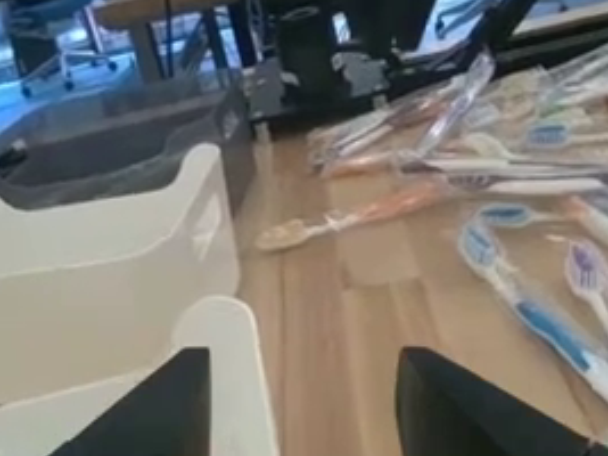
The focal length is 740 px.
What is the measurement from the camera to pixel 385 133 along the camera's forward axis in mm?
614

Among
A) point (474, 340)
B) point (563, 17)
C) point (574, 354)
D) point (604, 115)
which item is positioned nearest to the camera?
point (574, 354)

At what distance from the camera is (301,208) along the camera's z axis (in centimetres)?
52.1

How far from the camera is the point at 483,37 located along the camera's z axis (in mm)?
658

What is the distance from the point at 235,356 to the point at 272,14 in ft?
1.43

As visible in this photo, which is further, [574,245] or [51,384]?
[574,245]

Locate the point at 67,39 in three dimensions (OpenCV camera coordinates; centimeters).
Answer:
(-125.2, -99.0, 383.2)

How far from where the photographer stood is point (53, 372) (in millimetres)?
361

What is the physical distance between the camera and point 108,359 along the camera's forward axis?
1.154ft

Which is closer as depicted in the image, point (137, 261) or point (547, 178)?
point (137, 261)

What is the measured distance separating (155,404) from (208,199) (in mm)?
313

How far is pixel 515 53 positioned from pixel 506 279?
33.5 centimetres

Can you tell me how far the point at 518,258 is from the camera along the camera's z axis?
0.41 meters

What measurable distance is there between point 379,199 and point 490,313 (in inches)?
6.28

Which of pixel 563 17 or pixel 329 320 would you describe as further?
pixel 563 17

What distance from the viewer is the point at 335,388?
0.34m

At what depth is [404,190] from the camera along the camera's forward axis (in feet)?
1.68

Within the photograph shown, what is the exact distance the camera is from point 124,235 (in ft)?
1.49

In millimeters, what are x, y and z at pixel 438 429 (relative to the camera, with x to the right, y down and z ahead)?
(16, 24, 90)

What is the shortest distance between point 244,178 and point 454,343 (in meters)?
0.27

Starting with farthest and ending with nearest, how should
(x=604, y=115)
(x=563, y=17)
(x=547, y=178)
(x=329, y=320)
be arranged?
(x=563, y=17) > (x=604, y=115) > (x=547, y=178) > (x=329, y=320)

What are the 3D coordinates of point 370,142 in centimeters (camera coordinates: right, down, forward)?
(5.2, -6.8, 60.2)
